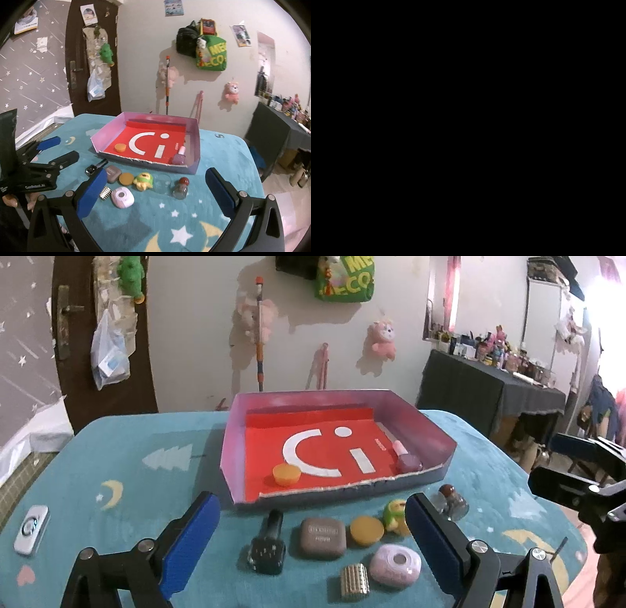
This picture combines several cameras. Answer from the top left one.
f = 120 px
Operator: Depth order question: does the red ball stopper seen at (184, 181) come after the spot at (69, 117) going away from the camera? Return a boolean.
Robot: False
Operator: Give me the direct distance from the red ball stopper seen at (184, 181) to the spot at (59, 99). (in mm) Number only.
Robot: 933
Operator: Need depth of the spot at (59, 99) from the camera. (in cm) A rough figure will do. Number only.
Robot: 63
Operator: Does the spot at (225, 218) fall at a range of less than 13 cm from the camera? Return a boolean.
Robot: False
